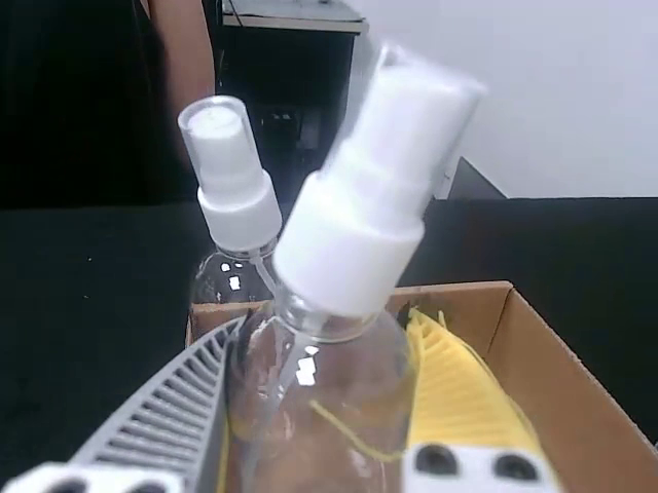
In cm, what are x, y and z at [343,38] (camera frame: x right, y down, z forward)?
(8.7, -66.7, 154.2)

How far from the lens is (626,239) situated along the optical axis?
16.26 inches

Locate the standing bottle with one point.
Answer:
[231, 196]

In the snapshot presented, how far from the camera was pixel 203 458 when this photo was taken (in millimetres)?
81

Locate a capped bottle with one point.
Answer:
[339, 298]

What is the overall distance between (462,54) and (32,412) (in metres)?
1.42

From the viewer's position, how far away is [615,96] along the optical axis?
851 millimetres

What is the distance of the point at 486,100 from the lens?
1.25 m

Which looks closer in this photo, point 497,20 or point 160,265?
point 160,265

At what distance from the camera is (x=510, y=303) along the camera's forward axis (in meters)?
0.22

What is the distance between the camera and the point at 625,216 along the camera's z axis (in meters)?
0.45

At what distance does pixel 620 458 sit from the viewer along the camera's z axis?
17.8 cm

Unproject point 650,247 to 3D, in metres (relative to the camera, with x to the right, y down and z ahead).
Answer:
(0.288, 0.005, 0.406)

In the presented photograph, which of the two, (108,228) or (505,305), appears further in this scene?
(108,228)

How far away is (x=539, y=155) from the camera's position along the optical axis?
1058 millimetres

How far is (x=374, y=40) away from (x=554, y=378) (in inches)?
59.43

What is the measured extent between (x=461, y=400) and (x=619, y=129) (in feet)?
3.08

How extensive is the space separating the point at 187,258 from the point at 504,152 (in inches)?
41.42

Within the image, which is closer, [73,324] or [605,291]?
[73,324]
